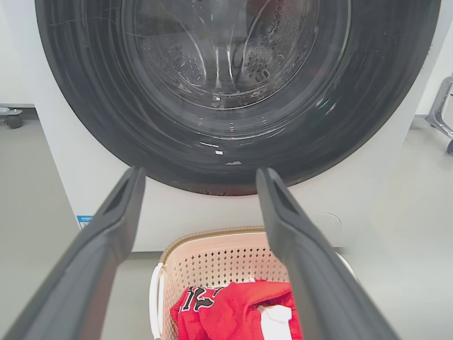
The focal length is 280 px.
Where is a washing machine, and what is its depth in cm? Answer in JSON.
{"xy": [222, 43], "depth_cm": 41.2}
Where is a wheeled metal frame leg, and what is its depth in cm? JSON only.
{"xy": [434, 119], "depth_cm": 105.0}
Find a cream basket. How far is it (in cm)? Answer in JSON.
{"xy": [215, 258], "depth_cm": 50.0}
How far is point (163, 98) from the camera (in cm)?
43.3
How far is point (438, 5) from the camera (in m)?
0.298
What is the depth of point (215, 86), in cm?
44.7
